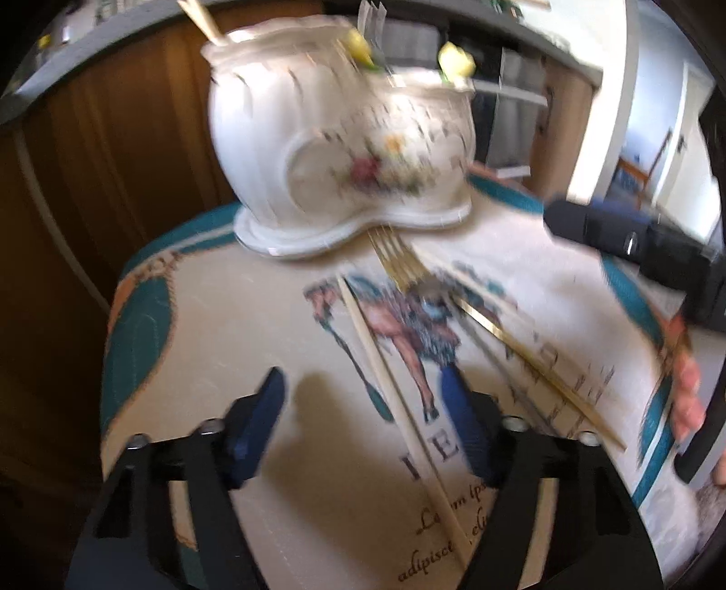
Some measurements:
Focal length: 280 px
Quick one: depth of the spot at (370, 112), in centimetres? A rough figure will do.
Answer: 13 cm
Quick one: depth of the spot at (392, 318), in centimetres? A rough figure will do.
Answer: 16 cm
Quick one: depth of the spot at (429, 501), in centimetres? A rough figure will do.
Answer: 9 cm
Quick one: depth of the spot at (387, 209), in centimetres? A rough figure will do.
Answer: 18 cm
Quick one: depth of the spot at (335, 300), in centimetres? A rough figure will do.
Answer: 17 cm
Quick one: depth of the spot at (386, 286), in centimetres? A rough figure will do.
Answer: 17 cm
